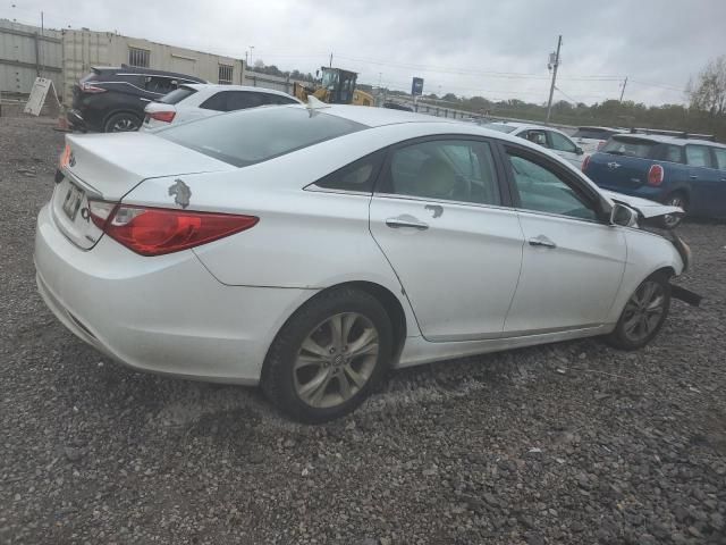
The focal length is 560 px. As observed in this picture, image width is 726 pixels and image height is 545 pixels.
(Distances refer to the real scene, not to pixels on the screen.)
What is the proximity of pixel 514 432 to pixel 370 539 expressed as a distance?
1.13 m

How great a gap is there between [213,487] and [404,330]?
1155mm

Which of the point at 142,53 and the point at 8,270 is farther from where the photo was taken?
the point at 142,53

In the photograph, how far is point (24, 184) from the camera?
748 centimetres

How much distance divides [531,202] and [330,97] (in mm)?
20657

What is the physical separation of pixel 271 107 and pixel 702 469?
3.17m

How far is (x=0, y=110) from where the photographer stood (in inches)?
626

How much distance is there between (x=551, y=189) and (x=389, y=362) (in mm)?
1571

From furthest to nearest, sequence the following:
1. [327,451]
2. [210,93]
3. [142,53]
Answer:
[142,53], [210,93], [327,451]

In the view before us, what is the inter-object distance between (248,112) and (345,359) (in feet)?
5.66

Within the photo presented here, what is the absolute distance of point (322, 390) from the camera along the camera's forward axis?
8.86ft

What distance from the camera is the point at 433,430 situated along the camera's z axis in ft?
9.42

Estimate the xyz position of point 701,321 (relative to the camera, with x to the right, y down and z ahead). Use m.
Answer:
(3.01, 0.44, 4.98)

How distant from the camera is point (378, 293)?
2719 mm

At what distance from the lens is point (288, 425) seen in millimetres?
2732

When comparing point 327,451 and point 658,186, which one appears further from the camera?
point 658,186

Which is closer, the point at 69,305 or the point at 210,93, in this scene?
the point at 69,305

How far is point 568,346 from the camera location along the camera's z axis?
4.16 meters

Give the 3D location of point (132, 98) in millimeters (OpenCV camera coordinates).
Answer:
(-4665, -3519, 11305)

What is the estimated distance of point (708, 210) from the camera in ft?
34.7

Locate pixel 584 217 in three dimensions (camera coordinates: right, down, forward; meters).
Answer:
(1.46, -0.36, 3.68)

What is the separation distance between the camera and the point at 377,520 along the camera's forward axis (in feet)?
7.34

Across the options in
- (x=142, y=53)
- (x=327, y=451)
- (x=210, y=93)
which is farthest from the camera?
(x=142, y=53)
